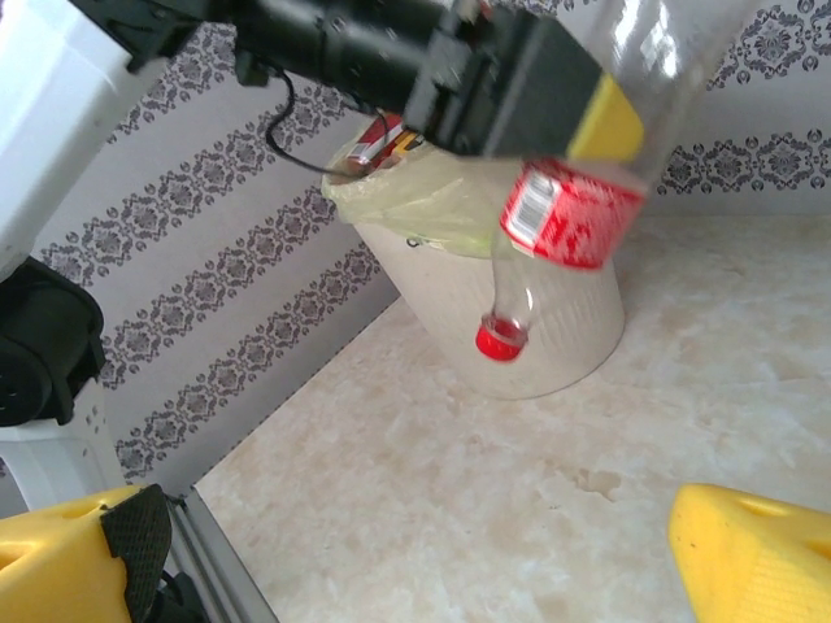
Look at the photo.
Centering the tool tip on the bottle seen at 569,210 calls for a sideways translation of 7.5 centimeters right.
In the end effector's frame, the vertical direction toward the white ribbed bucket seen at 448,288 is down.
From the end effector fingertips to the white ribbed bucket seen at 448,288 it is 40.4 centimeters.
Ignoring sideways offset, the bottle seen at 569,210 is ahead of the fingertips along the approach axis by 17.6 centimeters.
